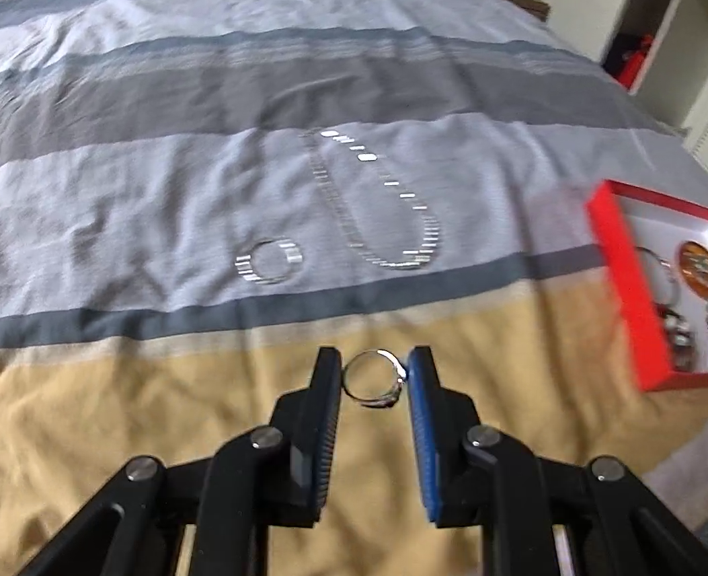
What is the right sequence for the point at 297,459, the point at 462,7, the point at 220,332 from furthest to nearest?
1. the point at 462,7
2. the point at 220,332
3. the point at 297,459

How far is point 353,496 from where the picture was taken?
0.207 metres

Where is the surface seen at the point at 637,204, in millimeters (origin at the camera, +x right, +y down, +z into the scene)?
(300, -82, 356)

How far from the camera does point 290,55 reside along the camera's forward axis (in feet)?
1.518

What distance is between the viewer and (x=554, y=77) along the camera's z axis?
1.753 feet

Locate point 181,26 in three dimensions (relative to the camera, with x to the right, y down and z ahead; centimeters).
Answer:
(-27.5, -39.5, 50.6)

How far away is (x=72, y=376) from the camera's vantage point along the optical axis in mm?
210

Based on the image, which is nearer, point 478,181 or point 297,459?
point 297,459

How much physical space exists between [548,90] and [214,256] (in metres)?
0.511

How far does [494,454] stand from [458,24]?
76.7 cm

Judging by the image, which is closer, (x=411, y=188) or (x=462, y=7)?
(x=411, y=188)

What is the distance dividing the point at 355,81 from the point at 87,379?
400 mm

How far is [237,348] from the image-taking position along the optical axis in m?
0.248

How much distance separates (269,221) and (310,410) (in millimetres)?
235

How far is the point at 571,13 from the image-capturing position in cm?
126.4

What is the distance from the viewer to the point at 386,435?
229 mm

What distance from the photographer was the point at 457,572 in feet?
0.594

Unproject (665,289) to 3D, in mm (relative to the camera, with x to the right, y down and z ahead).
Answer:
(301, 8, 319)

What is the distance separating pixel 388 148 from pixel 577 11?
5.191 feet

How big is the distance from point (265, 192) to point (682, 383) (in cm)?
37.5

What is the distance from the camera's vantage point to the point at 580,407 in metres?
0.250

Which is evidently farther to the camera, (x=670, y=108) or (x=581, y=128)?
(x=670, y=108)

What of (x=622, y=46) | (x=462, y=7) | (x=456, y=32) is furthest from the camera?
(x=622, y=46)
